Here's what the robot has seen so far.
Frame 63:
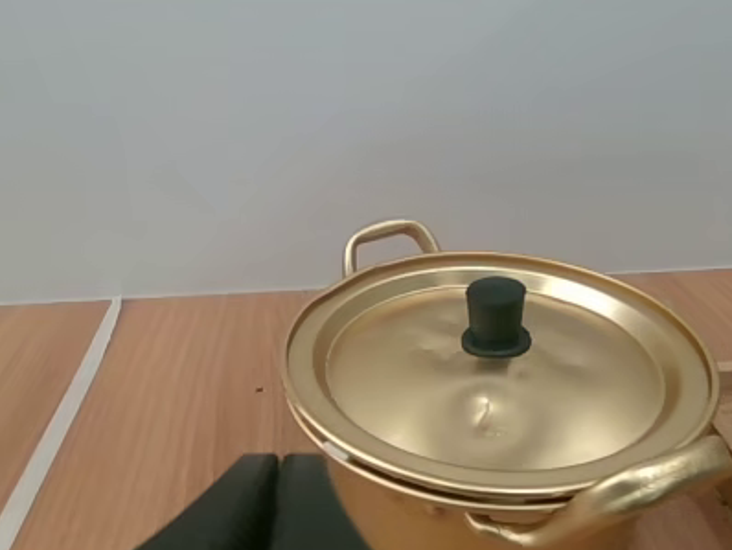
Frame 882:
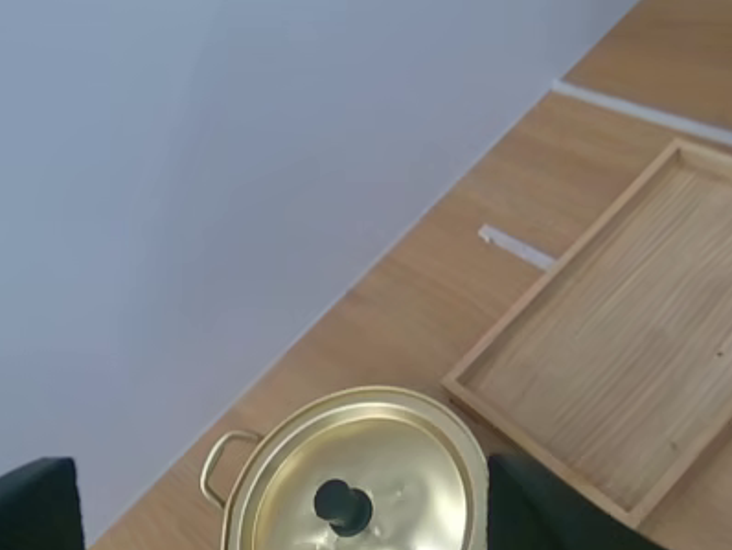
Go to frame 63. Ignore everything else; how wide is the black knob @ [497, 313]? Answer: The black knob @ [497, 313] measures 2.0 centimetres across.
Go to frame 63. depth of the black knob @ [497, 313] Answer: Seen from the camera, the black knob @ [497, 313] lies at a depth of 27.2 centimetres.
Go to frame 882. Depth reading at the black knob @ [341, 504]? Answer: The depth of the black knob @ [341, 504] is 38.6 centimetres.
